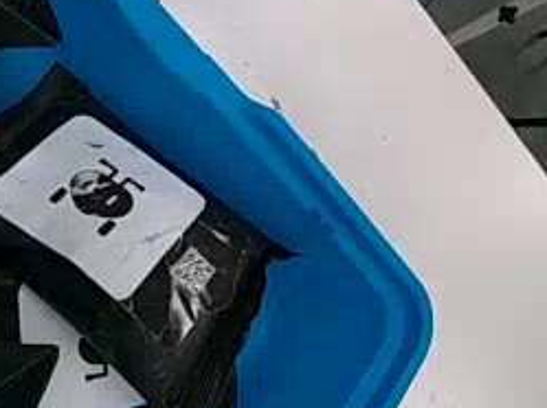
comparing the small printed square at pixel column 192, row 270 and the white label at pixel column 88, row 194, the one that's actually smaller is the small printed square.
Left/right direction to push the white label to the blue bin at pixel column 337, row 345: right.
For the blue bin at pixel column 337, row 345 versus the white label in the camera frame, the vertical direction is down.
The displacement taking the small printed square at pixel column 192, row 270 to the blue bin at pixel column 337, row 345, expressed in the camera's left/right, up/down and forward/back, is 61mm right, 39mm down and 34mm forward.
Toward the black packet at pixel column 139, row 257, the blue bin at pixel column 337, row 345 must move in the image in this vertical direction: up.
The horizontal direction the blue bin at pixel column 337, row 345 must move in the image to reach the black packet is left.
